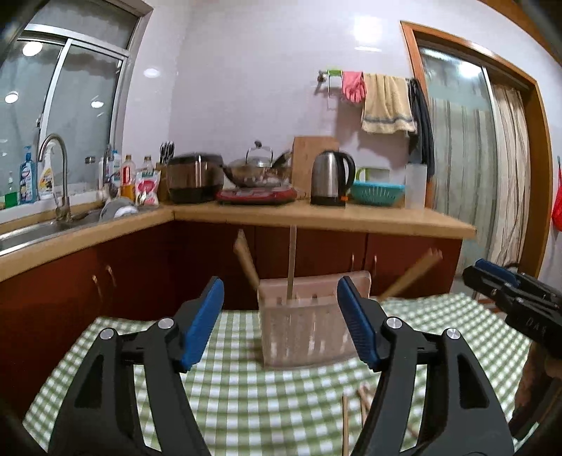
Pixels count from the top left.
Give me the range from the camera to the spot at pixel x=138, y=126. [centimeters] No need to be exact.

107 cm

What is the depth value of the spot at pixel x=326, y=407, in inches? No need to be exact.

9 in

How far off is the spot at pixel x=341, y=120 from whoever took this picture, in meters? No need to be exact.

1.08 m

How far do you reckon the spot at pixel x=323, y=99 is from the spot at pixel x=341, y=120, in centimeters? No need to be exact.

17 cm

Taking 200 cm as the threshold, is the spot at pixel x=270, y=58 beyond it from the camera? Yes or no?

No

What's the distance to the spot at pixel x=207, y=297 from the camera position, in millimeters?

96 mm

